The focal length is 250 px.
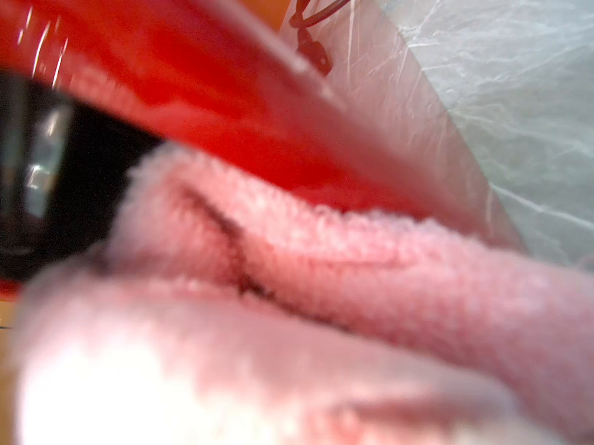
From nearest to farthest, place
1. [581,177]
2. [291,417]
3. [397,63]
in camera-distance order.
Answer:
[291,417], [581,177], [397,63]

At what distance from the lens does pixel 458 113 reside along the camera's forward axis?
0.125 meters

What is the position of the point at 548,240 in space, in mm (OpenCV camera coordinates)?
(87, 6, 88)

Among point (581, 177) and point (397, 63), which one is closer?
point (581, 177)

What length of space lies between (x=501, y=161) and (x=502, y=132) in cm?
1.3

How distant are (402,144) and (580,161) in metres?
0.072

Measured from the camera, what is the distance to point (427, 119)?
0.138 meters

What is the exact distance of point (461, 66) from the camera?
132mm

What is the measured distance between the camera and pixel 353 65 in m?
0.205

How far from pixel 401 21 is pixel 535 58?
0.103 metres

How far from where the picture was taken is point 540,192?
0.093 meters

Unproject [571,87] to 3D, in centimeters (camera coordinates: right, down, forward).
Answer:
(10.4, -4.8, 9.5)

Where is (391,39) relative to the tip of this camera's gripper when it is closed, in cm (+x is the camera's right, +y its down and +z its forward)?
(6.9, -17.3, 8.4)

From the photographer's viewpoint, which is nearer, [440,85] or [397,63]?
[440,85]

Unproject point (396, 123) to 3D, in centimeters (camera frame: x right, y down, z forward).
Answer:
(6.1, -5.7, 15.3)

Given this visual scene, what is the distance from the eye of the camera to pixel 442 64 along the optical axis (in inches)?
5.58

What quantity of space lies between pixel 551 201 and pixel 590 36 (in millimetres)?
63

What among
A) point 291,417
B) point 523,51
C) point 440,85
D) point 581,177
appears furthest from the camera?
point 440,85

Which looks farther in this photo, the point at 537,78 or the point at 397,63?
the point at 397,63

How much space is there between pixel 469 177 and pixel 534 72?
0.048 m

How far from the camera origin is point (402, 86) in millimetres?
159

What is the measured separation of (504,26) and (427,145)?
62mm

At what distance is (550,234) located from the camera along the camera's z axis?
0.088 m

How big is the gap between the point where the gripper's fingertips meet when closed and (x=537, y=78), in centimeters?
14.6

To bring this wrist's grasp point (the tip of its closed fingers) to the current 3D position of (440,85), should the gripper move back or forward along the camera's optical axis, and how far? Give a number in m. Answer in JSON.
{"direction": "forward", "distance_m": 0.042}

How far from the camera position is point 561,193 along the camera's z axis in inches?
3.49
